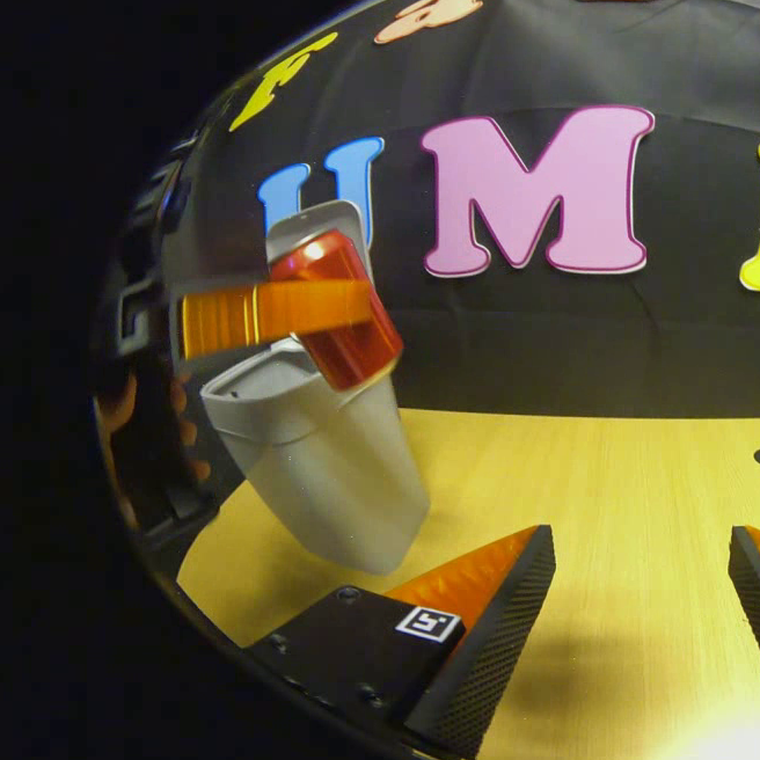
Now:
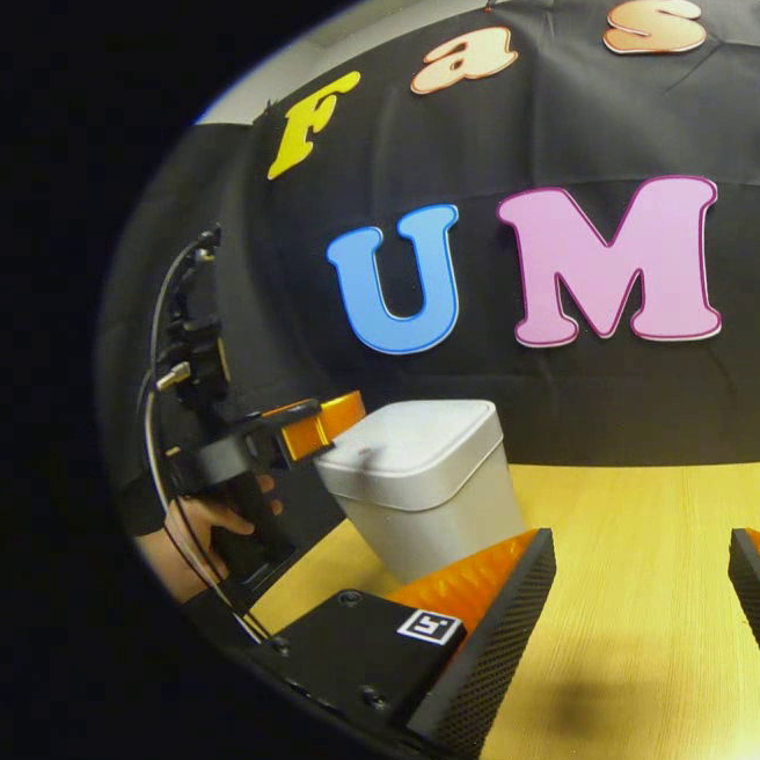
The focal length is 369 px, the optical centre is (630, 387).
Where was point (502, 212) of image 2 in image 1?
[425, 141]
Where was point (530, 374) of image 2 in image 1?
[438, 309]
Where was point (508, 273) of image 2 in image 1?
[424, 203]
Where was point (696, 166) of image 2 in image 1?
[636, 98]
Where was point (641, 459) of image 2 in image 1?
[554, 408]
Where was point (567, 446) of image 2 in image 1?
[476, 392]
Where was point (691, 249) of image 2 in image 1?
[618, 177]
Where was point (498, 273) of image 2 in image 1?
[415, 204]
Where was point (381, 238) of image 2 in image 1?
[309, 173]
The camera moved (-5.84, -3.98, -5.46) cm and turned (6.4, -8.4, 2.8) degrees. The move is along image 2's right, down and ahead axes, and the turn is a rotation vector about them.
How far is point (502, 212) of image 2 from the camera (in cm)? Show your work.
In image 1: (425, 141)
Lens distortion: too large to triangulate
Depth by eye ≈ 51.4 cm
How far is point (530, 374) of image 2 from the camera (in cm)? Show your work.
In image 1: (438, 309)
Lens distortion: too large to triangulate
Depth by eye ≈ 63.9 cm
